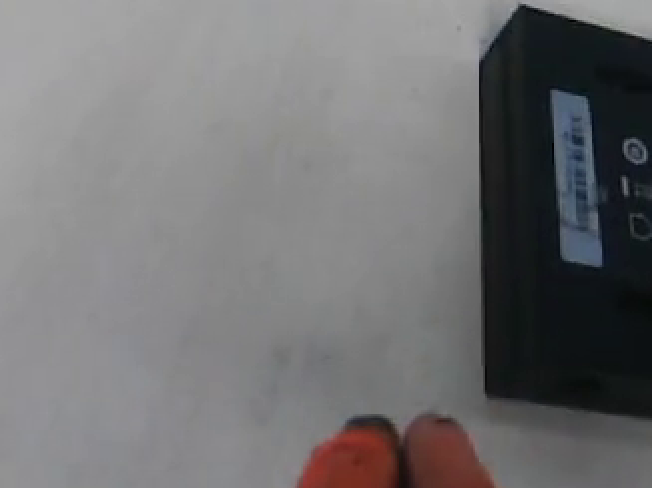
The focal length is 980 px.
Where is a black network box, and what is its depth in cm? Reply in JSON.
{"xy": [619, 265], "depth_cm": 19.2}
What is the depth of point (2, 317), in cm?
17.0
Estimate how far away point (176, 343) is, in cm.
17.9
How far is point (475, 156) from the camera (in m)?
0.225
